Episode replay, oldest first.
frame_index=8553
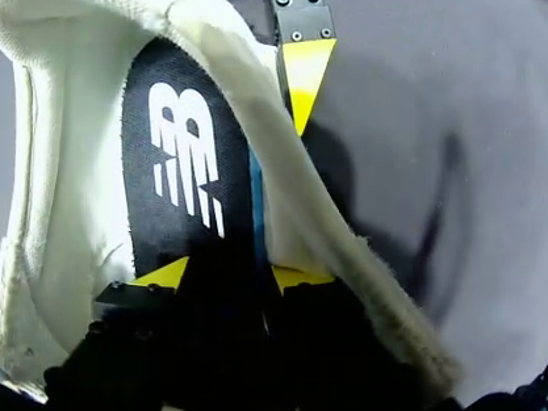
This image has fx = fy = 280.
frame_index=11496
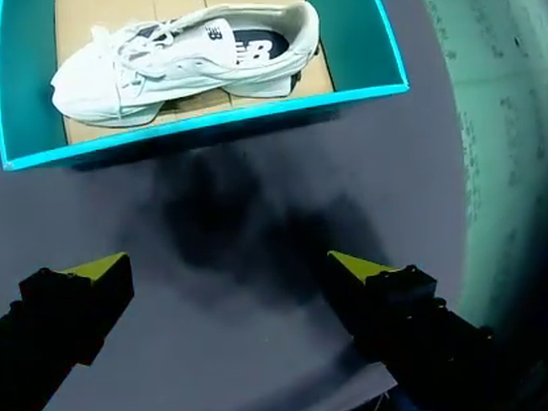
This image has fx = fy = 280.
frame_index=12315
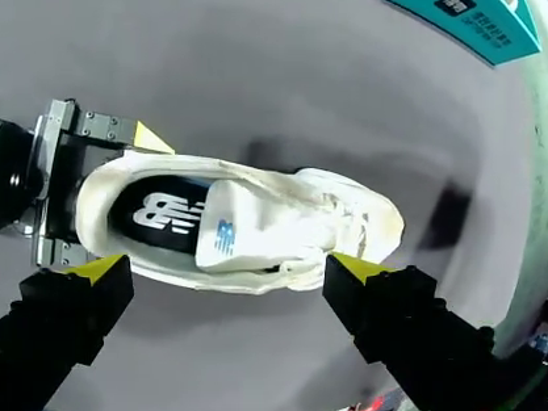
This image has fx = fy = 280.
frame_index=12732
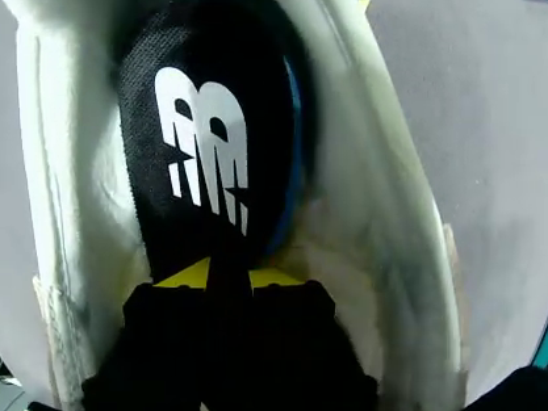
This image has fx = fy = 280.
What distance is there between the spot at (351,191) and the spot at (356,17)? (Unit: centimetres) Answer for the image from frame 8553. 9.1
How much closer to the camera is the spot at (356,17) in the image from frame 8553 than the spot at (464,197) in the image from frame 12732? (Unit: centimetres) 2.2
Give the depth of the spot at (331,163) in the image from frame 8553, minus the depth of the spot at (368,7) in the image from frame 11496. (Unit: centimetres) -8.6
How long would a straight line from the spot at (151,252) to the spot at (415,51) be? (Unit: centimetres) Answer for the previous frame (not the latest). 41.3
